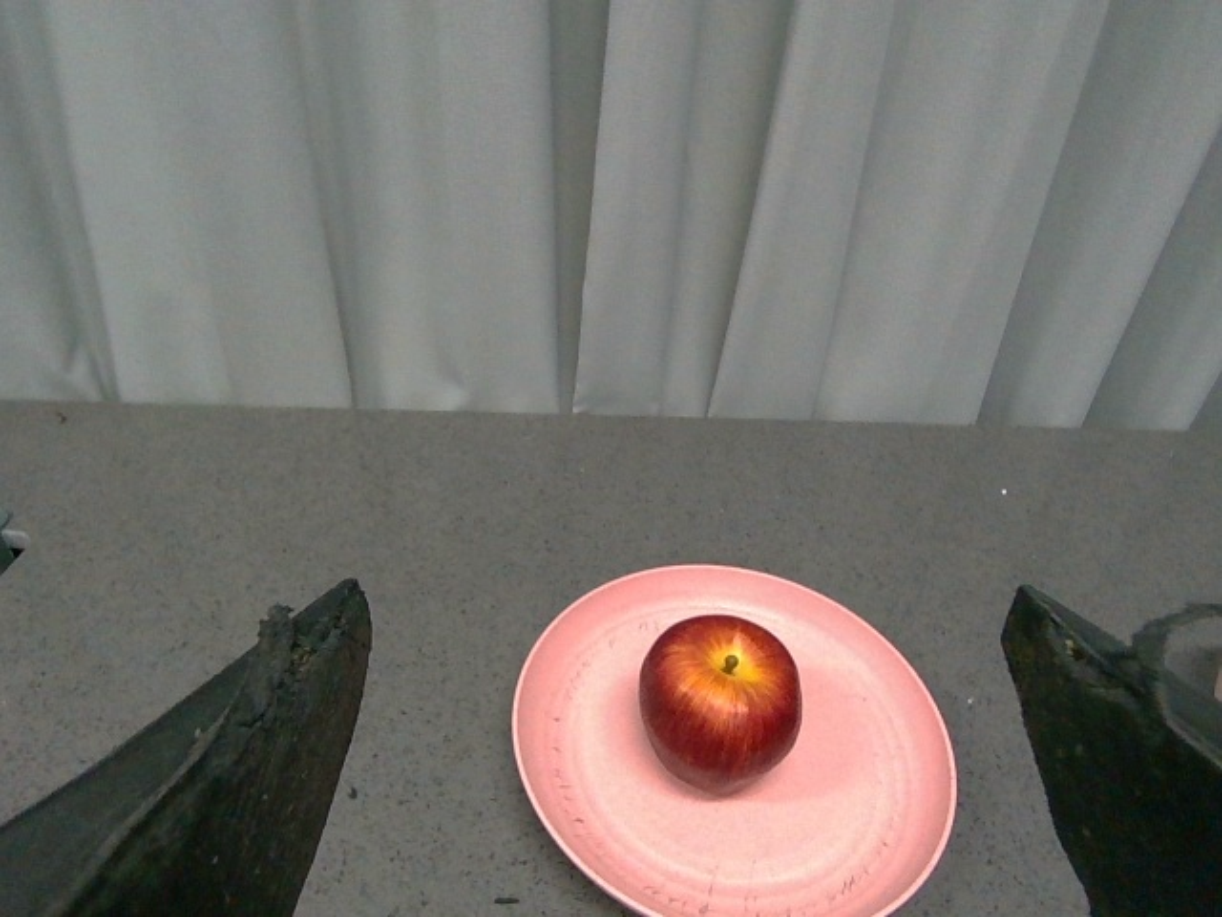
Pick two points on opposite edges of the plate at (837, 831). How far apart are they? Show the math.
Physical size ≈ 22.4 cm
Opposite edges: (514, 741), (949, 741)
Size in pixels = 949 - 514 = 435 px
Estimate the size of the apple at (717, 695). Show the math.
Physical size ≈ 8.0 cm
Opposite edges: (676, 625), (764, 773)
Size in pixels = sqrt((764 - 676)^2 + (773 - 625)^2) = 172 px
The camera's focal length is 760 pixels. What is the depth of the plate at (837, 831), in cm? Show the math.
Distance = focal length * physical size / size in pixels = 760 * 22.4 / 435 = 39.1 cm
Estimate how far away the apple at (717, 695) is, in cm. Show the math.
Distance = focal length * physical size / size in pixels = 760 * 8.0 / 172 = 35.3 cm
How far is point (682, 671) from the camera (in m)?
0.362
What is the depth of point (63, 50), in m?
0.518
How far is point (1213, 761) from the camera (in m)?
0.068
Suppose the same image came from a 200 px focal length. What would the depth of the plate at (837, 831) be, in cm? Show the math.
Distance = focal length * physical size / size in pixels = 200 * 22.4 / 435 = 10.3 cm
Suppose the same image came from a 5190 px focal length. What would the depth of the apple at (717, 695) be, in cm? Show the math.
Distance = focal length * physical size / size in pixels = 5190 * 8.0 / 172 = 241.4 cm
